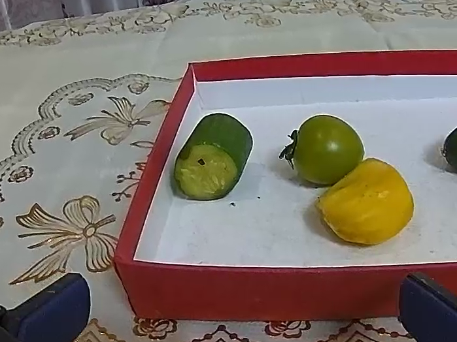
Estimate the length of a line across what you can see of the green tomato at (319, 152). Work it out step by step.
True size ≈ 3.6 cm
Edges: (296, 175), (350, 125)
Size in the image = √((350 − 296)² + (175 − 125)²) = 74 px
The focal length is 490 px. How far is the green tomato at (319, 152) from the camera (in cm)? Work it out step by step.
Distance from the camera = focal length × true size ÷ size in the image = 490 × 3.6 ÷ 74 = 23.8 cm
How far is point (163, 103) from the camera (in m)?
0.348
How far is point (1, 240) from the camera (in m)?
0.233
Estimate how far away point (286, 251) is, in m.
0.212
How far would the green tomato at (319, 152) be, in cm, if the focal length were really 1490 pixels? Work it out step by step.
Distance from the camera = focal length × true size ÷ size in the image = 1490 × 3.6 ÷ 74 = 72.5 cm
